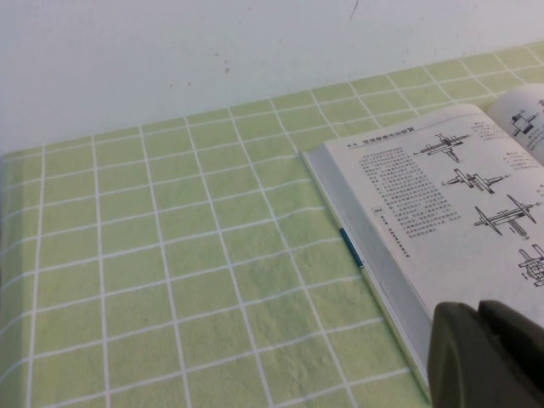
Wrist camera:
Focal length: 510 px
Operator: Between the point at (481, 295) and the point at (210, 86), which is further from where the shot was taken?
Robot: point at (210, 86)
Operator: From where the camera is, is the point at (36, 390) the more distant one compared to the point at (41, 184)?
Robot: nope
Operator: Please tell me the depth of the point at (517, 119) as seen from the camera. (in centimeters)
Robot: 49.8
